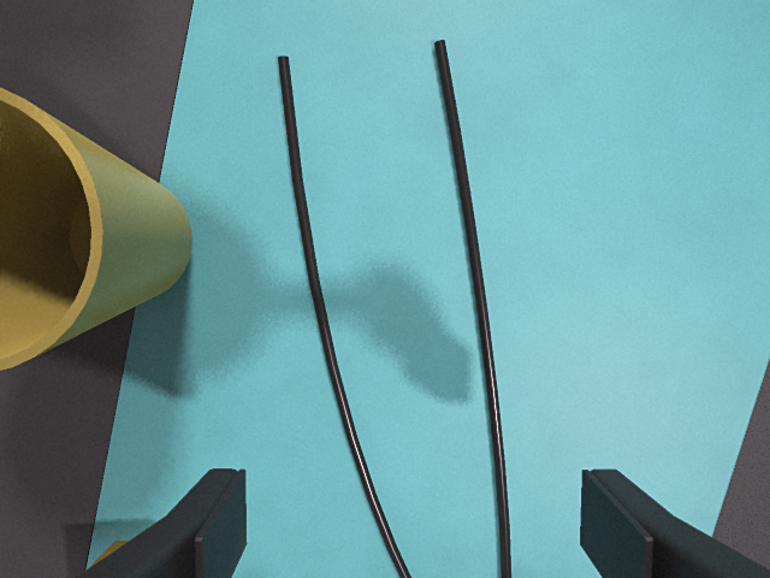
Query: Determine the vertical component, in the gripper camera image, of the cup at (59, 234)'s offset from the gripper's pointing line. (in centimetres)
Result: up: 8.4 cm
Query: Determine the vertical component, in the gripper camera image, of point (4, 155)'s offset from the gripper's pointing line. (in centimetres)
Result: up: 10.9 cm
Query: Determine the vertical component, in the gripper camera image, of point (367, 542)'s offset from the gripper's pointing line. (in centimetres)
Result: down: 5.6 cm
Query: Determine the vertical component, in the gripper camera image, of point (118, 29)'s offset from the gripper's pointing line. (in centimetres)
Result: up: 17.2 cm
Query: How far does the arm still need to advance before the fingertips are even with the cup at (59, 234)? (in centimetres)
Result: 7.2 cm
Query: Along the approach vector, what's the offset from the TCP to point (118, 29)? (in centimetres)
Result: 8.1 cm
Query: would 20 cm of forward travel leave the gripper short of point (367, 542)
Write 1 for yes and 0 for no.
Result: 0
